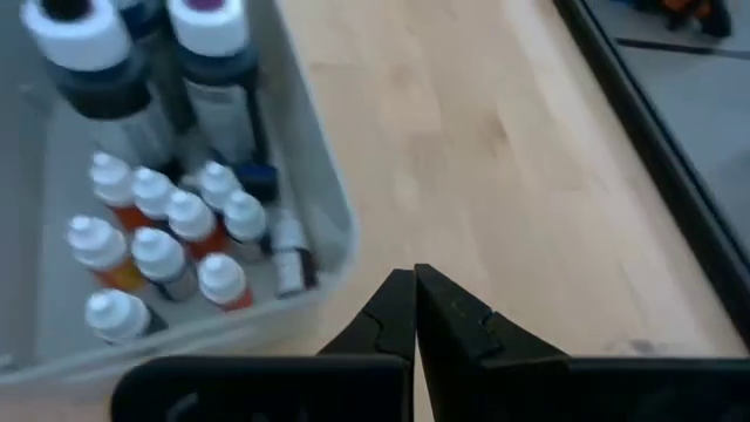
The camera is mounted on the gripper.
Operator: How wide is the white ribbed cap at pixel column 219, row 270 where the fingers would close on it?
Robot: about 0.022 m
Operator: Distance from the black-tipped bottle at pixel column 97, row 69 to the white ribbed cap at pixel column 219, row 270?
Robot: about 0.089 m
